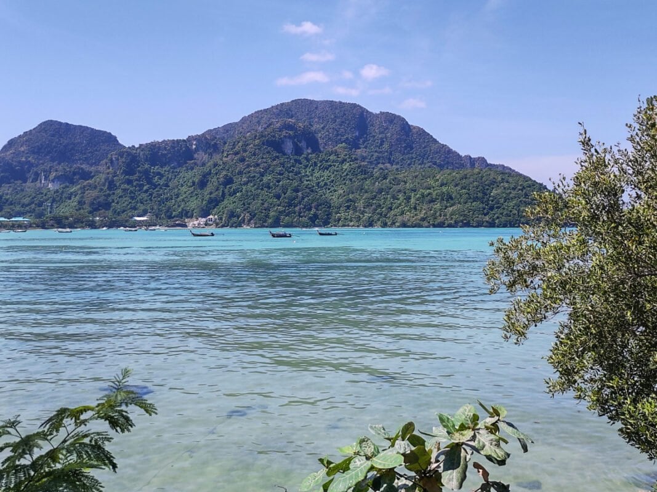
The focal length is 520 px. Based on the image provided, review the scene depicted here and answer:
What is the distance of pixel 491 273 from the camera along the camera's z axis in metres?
10.1

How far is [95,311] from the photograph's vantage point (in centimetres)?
2900

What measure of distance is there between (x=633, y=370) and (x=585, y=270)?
165cm

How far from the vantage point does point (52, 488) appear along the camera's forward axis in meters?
3.72

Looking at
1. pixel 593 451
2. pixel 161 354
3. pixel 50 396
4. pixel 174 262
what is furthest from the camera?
pixel 174 262

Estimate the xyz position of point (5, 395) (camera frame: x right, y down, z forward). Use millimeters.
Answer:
(-8792, 4061, 14062)

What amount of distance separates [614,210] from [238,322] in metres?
20.0

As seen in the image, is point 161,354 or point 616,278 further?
point 161,354

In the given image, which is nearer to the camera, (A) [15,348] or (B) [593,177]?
(B) [593,177]

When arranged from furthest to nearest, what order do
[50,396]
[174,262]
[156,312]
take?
[174,262], [156,312], [50,396]

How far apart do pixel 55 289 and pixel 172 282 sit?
895cm

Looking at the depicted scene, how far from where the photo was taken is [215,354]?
1877cm

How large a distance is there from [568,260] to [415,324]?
16.3 m

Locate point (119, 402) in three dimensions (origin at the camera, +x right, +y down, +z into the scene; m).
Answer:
(-1.67, 1.25, 4.12)

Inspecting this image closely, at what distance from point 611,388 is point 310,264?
189ft

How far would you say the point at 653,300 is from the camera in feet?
24.3

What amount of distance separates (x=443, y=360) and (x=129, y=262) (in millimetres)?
59609

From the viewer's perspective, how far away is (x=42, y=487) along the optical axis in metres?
3.70

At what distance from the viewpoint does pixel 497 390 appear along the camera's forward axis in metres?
14.7

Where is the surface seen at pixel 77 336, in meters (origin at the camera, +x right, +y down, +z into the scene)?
(-10.74, 3.88, 22.11)

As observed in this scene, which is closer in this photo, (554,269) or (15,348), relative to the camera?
(554,269)

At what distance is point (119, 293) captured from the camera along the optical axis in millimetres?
36781

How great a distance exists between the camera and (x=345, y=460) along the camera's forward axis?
377cm
